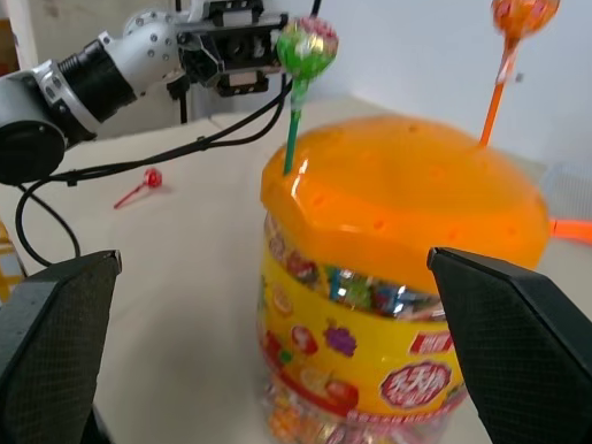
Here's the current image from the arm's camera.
How far off is the green lollipop from whoever took this picture?

~18.7 centimeters

I need the width of the holed orange lid.

~13.7 centimeters

distance from camera to the holed orange lid?

~19.9 centimeters

